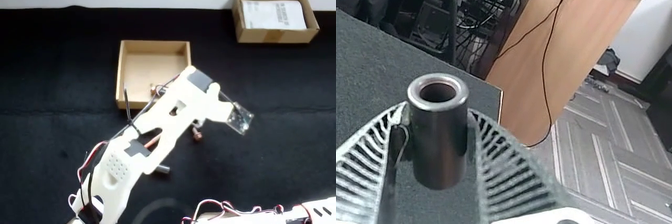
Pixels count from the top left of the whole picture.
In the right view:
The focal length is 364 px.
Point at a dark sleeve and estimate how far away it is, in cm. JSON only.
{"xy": [437, 132], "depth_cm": 11.5}
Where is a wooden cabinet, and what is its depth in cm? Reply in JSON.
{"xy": [582, 1], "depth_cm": 136.2}
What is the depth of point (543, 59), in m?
1.526
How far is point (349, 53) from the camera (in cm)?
36.3
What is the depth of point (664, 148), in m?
2.418
